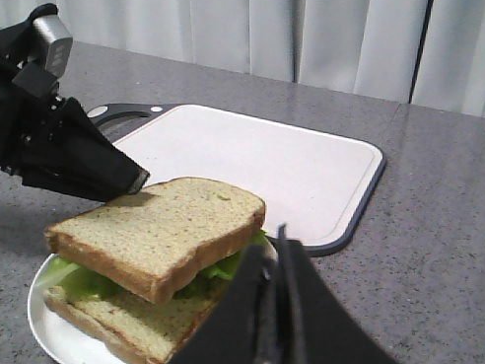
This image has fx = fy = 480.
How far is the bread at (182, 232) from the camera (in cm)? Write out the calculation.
Actual size ≈ 13.5 cm
Edges: (94, 269), (261, 200)
Apparent size = √((261 - 94)² + (269 - 200)²) = 181 px
Depth = focal length × actual size / apparent size = 480 × 13.5 / 181 = 35.8 cm
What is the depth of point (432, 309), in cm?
37.8
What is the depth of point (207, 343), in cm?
7.3
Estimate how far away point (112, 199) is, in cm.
38.8
